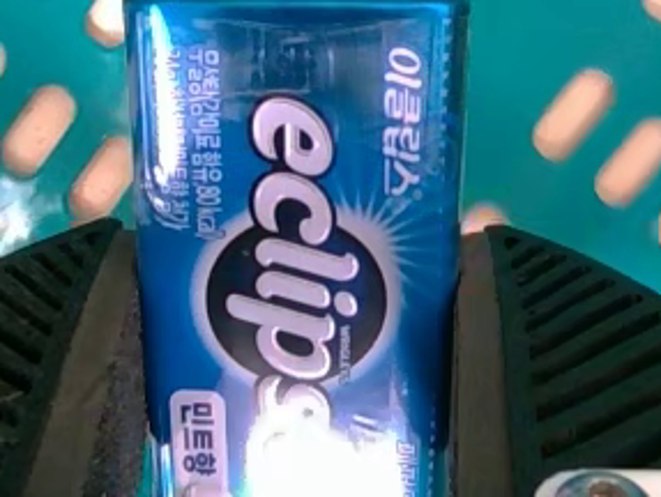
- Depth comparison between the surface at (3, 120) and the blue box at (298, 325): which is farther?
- The surface at (3, 120).
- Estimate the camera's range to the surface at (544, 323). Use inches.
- Around 4.1 in.
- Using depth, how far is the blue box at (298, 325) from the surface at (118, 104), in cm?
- Around 10.4 cm.
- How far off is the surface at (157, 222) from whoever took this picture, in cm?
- Around 10.8 cm.
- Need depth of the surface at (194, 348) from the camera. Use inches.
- Around 4.4 in.
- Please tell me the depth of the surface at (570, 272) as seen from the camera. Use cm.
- Around 11.2 cm.
